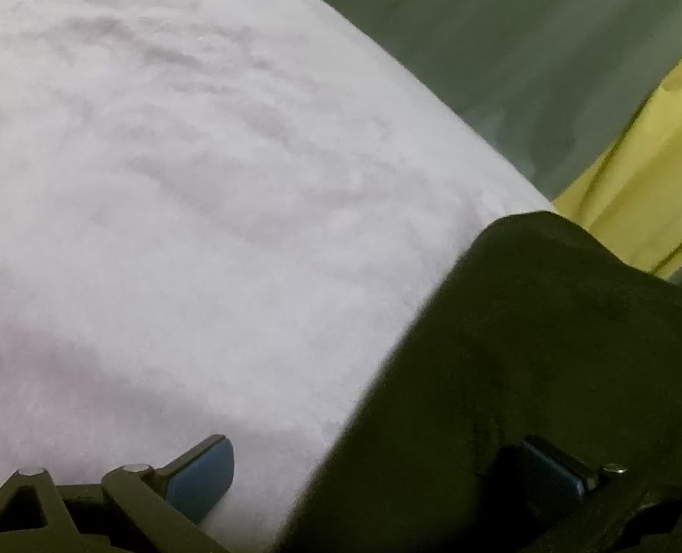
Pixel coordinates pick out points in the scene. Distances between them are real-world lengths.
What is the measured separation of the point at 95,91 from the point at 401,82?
0.294m

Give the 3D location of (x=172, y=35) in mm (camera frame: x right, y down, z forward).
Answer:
(-126, -180, 310)

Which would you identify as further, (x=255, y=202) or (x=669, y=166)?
(x=669, y=166)

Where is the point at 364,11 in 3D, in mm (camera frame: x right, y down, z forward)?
(46, -655, 1062)

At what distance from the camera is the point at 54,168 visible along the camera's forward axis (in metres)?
0.200

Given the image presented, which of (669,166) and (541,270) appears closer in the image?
(541,270)

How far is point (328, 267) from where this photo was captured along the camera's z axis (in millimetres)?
244

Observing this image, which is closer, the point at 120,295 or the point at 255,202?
the point at 120,295

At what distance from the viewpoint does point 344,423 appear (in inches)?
7.59

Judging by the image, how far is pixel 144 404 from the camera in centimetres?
15.9

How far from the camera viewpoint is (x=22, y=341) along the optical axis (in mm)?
148

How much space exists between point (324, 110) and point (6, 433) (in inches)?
11.27

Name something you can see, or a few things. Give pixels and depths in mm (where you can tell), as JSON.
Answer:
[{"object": "pale lilac plush bedcover", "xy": [128, 184], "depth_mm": 216}, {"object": "black fabric pants", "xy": [596, 363]}]

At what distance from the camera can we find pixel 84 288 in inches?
6.83

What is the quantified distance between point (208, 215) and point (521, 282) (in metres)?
0.155

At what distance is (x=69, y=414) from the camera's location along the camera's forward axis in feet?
0.469

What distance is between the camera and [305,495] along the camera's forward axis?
16.4cm

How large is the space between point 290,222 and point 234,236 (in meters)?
0.035
